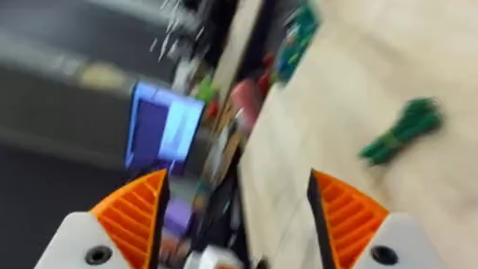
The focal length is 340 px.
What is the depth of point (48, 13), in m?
2.620
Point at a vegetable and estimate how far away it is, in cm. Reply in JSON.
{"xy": [401, 130], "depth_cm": 36.7}
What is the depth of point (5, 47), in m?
2.163
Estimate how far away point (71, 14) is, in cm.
270.5
